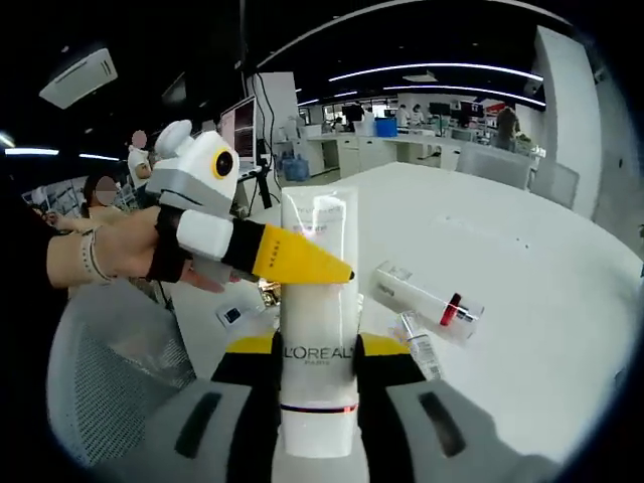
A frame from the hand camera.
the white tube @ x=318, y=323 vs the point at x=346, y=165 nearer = The white tube @ x=318, y=323
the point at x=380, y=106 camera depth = 4.71 metres
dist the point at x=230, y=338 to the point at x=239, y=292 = 0.10 metres
